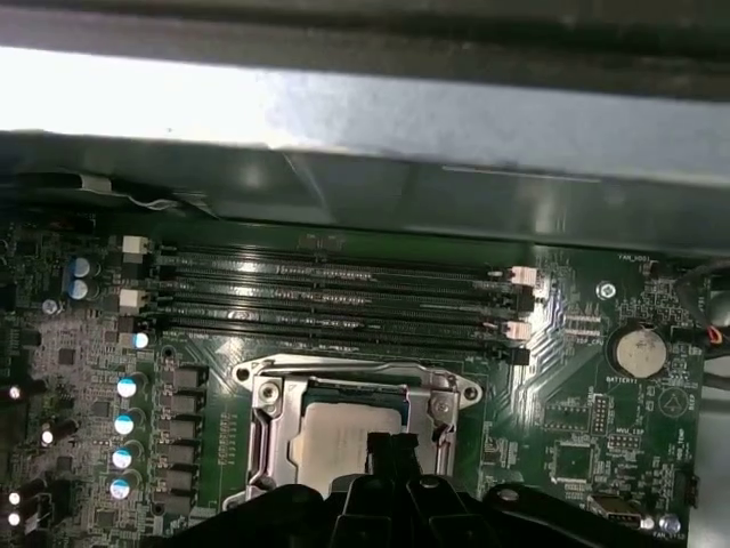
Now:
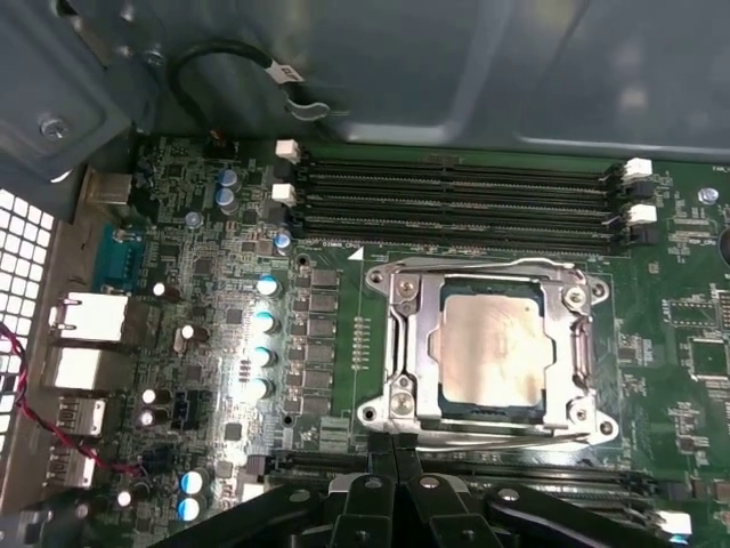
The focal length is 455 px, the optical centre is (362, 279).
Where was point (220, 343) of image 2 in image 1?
[89, 435]
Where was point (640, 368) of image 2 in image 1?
[502, 470]
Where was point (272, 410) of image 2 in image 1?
[142, 499]
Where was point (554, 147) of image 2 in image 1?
[443, 233]
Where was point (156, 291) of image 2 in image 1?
[14, 395]
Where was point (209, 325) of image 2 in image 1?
[77, 417]
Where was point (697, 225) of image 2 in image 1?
[588, 322]
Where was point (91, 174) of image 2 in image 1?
out of view
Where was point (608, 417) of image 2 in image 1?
hidden
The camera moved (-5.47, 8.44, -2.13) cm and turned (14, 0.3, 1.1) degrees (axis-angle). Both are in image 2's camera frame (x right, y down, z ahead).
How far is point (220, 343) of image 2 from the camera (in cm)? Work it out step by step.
Same point in image 1: (89, 435)
Lens distortion: small
Corrected for the turn = (89, 435) rotated by (-14, -0.3, -1.1) degrees = (55, 581)
Shift in y = 581 - 343 = 238 px
Pixels from centre = 581 - 279 = 302 px
Depth = (focal length * move down - pixels from centre * move ahead) / shift = (455 * 8.44 - 302 * (-2.13)) / 238 = (3840.2 - (-643.26)) / 238 = 4483.46 / 238 = 18.8 cm
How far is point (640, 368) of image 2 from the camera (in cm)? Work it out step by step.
Same point in image 1: (502, 470)
Lens distortion: small
Corrected for the turn = (502, 470) rotated by (-14, -0.3, -1.1) degrees = (526, 615)
Shift in y = 615 - 368 = 247 px
Pixels from centre = 615 - 279 = 336 px
Depth = (focal length * move down - pixels from centre * move ahead) / shift = (455 * 8.44 - 336 * (-2.13)) / 247 = (3840.2 - (-715.68)) / 247 = 4555.88 / 247 = 18.4 cm
